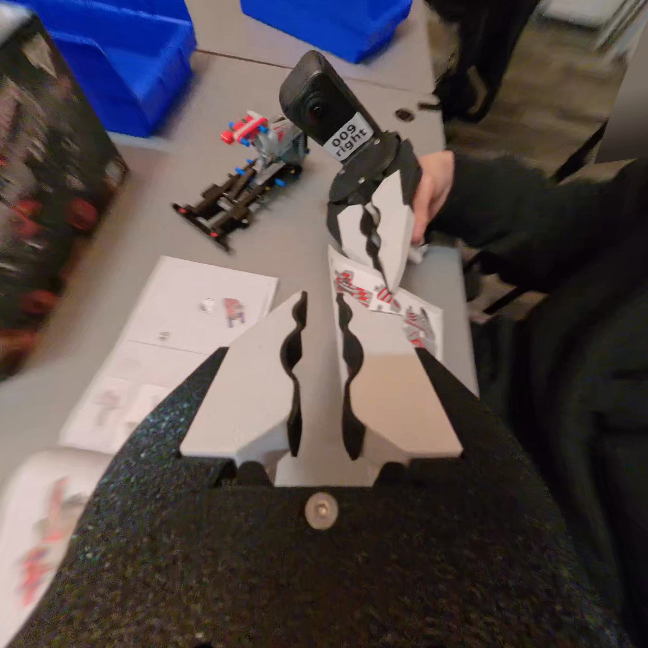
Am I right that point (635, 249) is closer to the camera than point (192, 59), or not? yes
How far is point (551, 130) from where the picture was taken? 1856 mm
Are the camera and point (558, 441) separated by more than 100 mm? yes
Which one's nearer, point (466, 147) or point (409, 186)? point (409, 186)
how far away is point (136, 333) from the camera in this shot 258 mm
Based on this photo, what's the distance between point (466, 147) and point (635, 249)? 1850 mm
